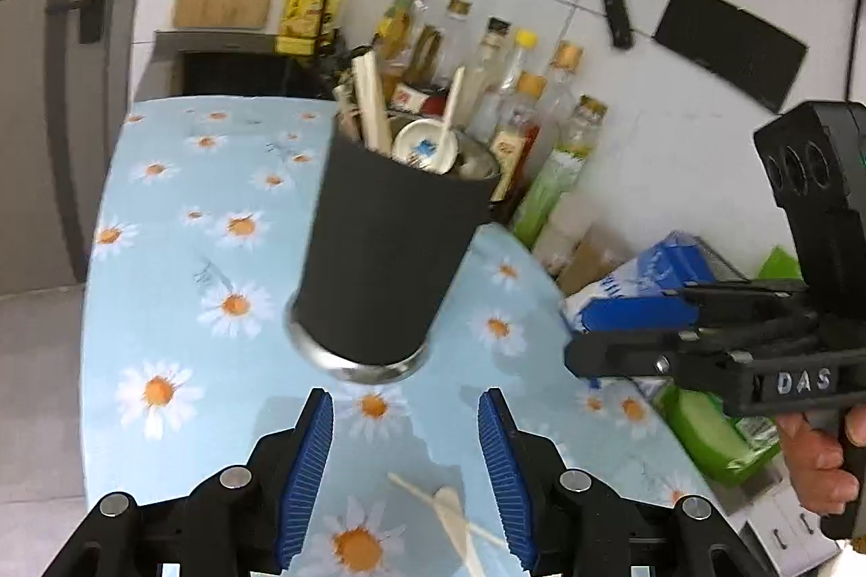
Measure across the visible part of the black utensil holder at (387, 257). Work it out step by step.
True size ≈ 9.6 cm
Edges: (309, 237), (448, 290)
Apparent size = √((448 − 309)² + (290 − 237)²) = 149 px
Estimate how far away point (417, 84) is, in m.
0.60
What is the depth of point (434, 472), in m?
0.26
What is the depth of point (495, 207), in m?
0.52
